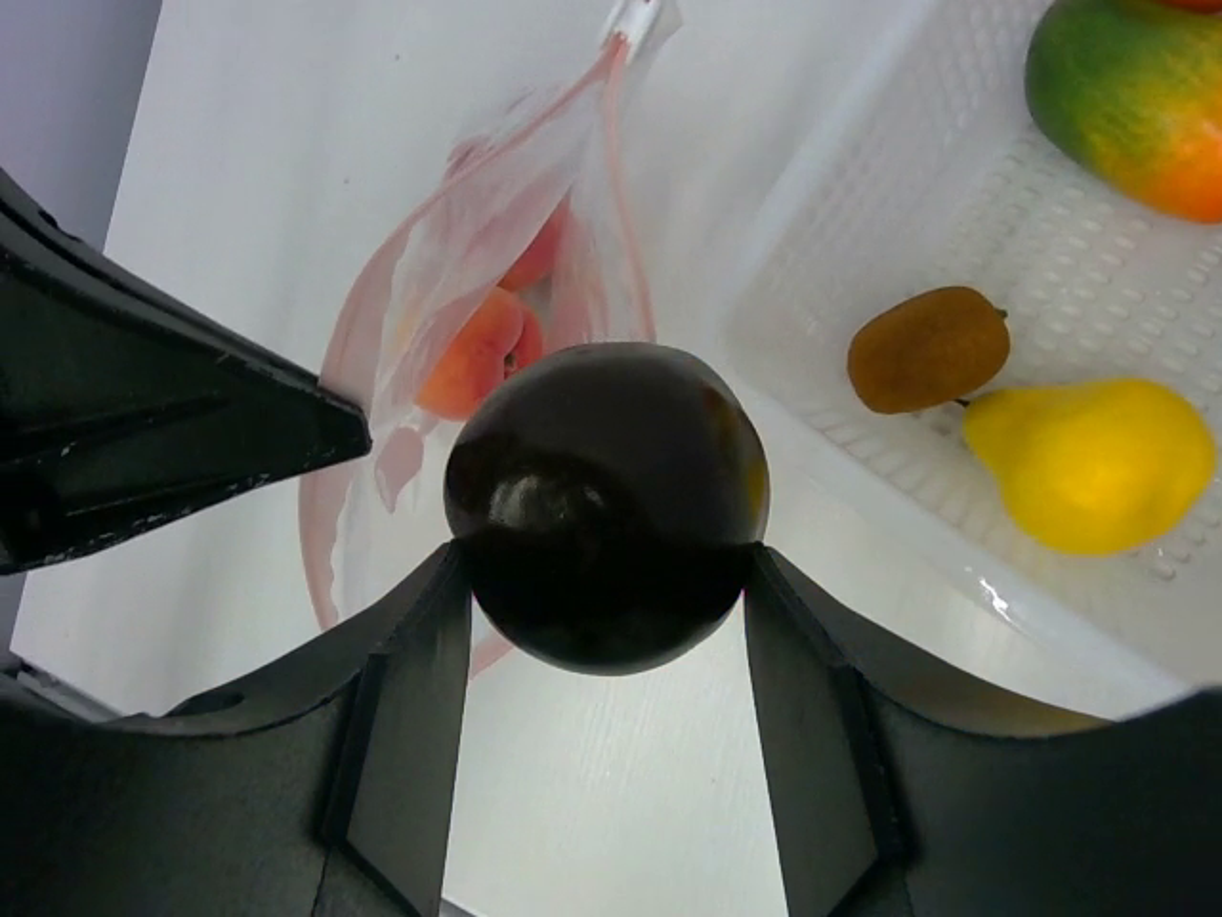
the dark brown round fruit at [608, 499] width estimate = 5.8 centimetres
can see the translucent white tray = Yep
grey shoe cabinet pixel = Not in frame
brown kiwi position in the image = [928, 348]
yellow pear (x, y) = [1089, 465]
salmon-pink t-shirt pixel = No salmon-pink t-shirt visible
